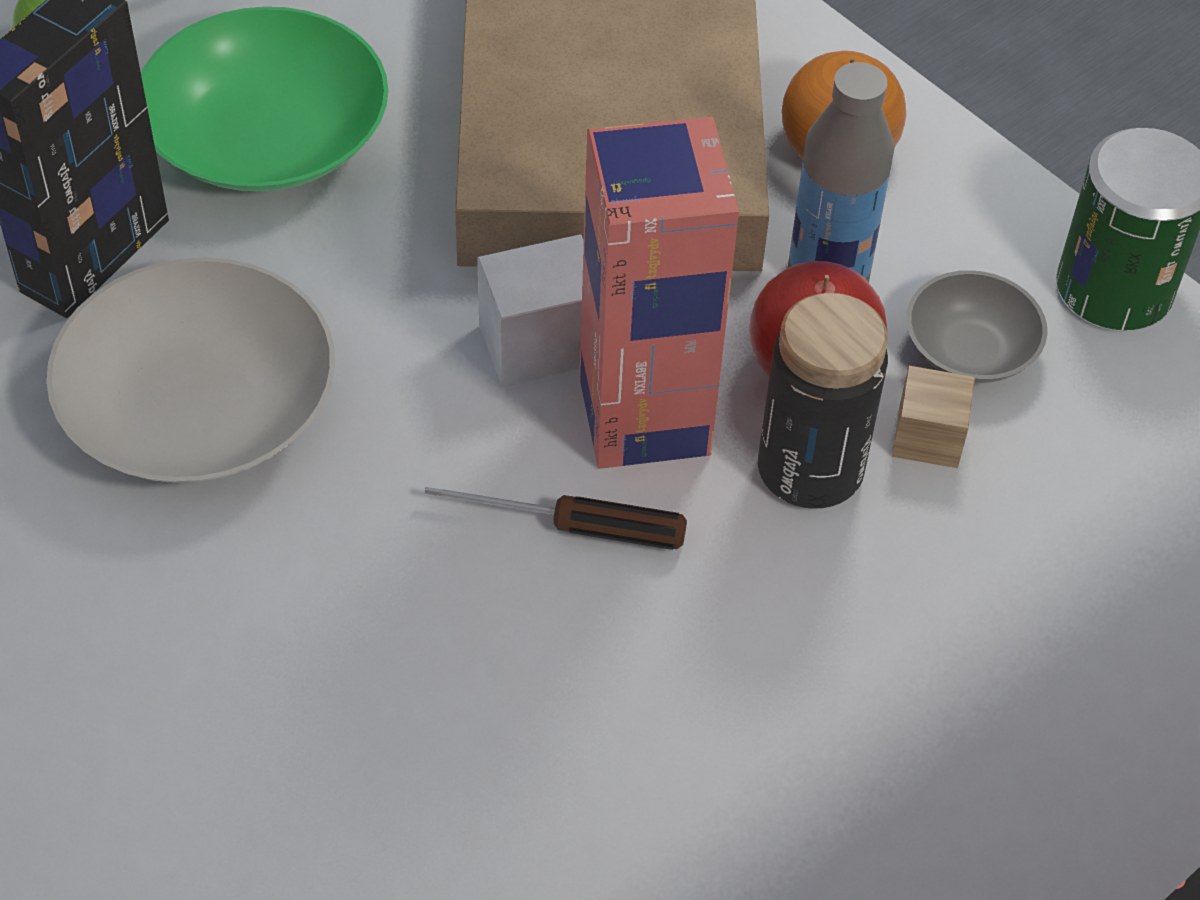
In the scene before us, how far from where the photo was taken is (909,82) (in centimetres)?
149.7

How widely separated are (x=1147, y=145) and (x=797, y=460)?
292 mm

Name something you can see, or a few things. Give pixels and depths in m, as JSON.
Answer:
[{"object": "bottle", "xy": [845, 174], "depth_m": 1.285}]

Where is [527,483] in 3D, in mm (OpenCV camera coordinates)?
(-42, 20, 1291)

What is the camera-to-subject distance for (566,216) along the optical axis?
1351 millimetres

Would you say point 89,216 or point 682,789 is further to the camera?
point 89,216

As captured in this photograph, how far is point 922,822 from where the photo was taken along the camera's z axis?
1.168 metres

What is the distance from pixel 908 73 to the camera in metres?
1.502

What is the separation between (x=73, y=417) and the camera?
1.281 metres

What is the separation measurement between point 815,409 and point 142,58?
567 millimetres

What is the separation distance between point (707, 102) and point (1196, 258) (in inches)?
42.63

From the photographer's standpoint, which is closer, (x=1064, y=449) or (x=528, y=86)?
(x=1064, y=449)

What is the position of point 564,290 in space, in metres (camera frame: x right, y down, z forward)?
(-0.021, -0.093, 1.295)

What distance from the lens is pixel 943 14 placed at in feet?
8.352

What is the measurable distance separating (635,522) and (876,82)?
28.5 cm

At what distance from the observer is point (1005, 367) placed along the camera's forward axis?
52.93 inches

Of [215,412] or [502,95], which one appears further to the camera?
[502,95]

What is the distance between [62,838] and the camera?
1149mm
